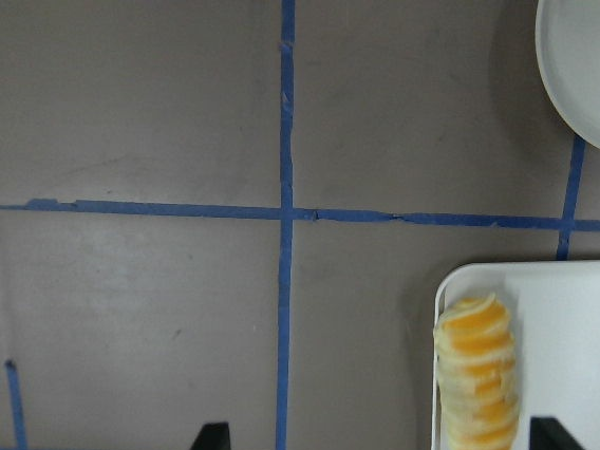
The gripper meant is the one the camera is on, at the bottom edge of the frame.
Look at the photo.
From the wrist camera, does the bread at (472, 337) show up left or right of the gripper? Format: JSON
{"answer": "right"}

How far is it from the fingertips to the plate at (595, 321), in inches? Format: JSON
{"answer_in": 13.6}

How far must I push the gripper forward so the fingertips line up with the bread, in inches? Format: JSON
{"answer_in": 8.9}

